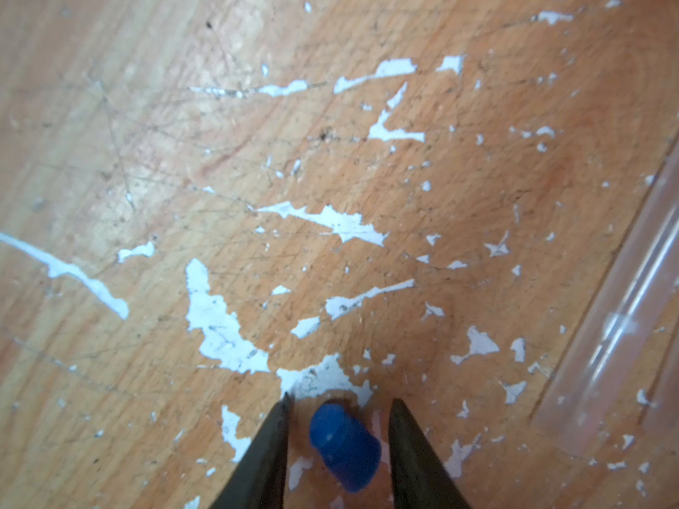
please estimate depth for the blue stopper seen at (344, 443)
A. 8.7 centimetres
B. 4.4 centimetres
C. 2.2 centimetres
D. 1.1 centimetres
A. 8.7 centimetres
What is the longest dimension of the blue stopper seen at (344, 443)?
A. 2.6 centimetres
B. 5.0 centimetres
A. 2.6 centimetres
